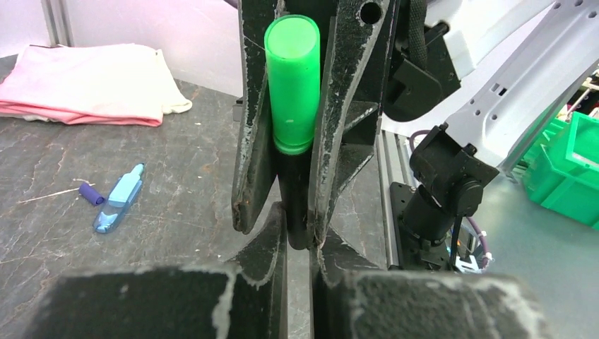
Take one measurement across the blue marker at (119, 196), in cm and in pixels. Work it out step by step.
Real span ≈ 2.6 cm
Opposite edges: (111, 192), (131, 204)
Span in pixels = √((131 - 111)² + (204 - 192)²) = 23 px
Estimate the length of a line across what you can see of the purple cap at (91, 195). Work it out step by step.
Real span ≈ 3.2 cm
Opposite edges: (80, 185), (101, 204)
Span in pixels = √((101 - 80)² + (204 - 185)²) = 28 px
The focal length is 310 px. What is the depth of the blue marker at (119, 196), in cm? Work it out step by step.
Depth = focal length × real span / span in pixels = 310 × 2.6 / 23 = 35.0 cm
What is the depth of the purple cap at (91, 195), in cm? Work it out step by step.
Depth = focal length × real span / span in pixels = 310 × 3.2 / 28 = 35.4 cm
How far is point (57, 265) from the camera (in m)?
0.28
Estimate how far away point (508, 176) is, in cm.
65.3
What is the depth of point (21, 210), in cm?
31.1
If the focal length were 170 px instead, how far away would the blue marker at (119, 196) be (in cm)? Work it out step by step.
Depth = focal length × real span / span in pixels = 170 × 2.6 / 23 = 19.2 cm
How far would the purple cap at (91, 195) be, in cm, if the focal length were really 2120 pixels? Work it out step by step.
Depth = focal length × real span / span in pixels = 2120 × 3.2 / 28 = 242.3 cm
